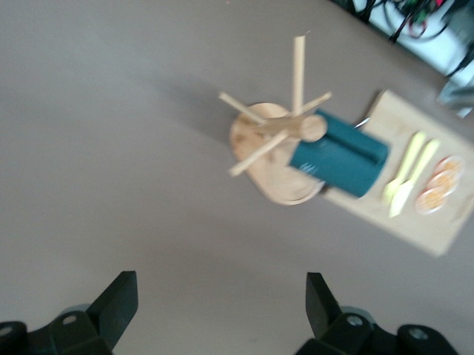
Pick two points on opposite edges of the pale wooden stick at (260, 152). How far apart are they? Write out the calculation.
True size: about 7.8 cm
Opposite edges: (230, 174), (287, 133)
Size in the image = sqrt((287 - 230)^2 + (174 - 133)^2) = 70 px
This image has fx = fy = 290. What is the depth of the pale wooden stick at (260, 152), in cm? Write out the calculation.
Distance = focal length * true size / size in the image = 290 * 7.8 / 70 = 32.3 cm
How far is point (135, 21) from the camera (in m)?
0.486
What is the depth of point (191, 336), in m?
0.618
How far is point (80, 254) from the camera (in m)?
0.549
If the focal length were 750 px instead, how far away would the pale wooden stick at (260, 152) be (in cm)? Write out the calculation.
Distance = focal length * true size / size in the image = 750 * 7.8 / 70 = 83.6 cm
